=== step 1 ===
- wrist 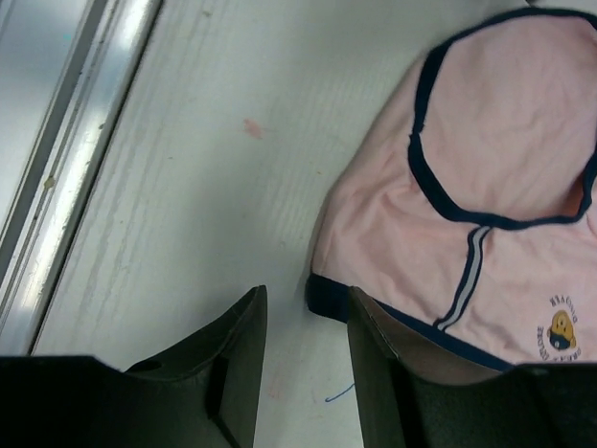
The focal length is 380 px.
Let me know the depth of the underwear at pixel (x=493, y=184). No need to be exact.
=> 19 cm
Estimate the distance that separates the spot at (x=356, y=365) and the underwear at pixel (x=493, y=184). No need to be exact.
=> 13 cm
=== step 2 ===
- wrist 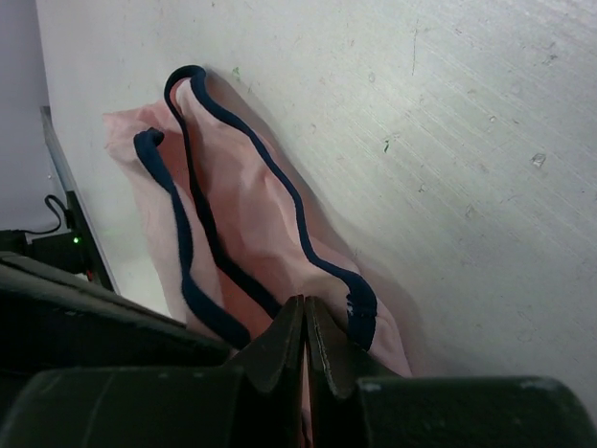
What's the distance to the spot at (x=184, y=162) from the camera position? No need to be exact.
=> 19 cm
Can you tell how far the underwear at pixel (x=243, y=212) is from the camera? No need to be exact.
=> 16 cm
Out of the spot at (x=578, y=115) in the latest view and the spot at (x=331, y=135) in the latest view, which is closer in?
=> the spot at (x=578, y=115) in the latest view
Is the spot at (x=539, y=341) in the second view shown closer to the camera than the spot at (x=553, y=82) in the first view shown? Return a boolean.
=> true
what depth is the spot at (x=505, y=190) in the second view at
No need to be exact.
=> 8 cm
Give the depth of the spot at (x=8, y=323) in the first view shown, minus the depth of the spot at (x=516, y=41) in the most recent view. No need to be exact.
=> 6 cm
